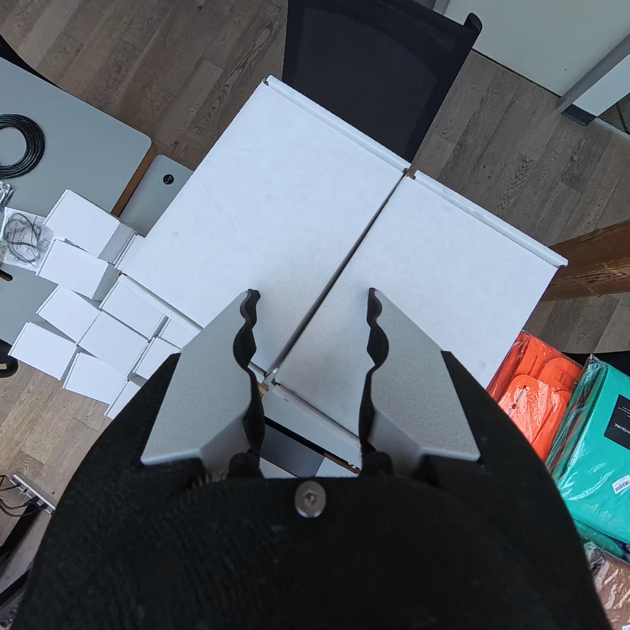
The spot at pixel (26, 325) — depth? around 73 centimeters
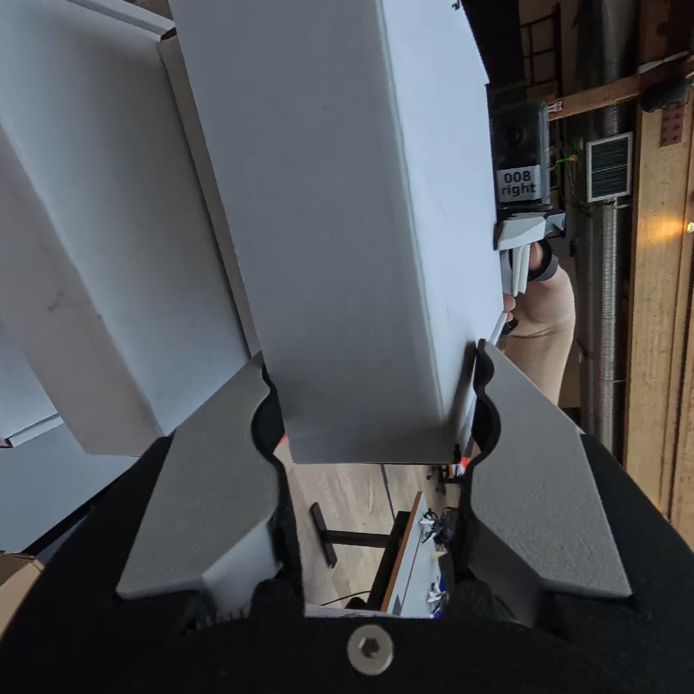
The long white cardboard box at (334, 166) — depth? around 9 centimeters
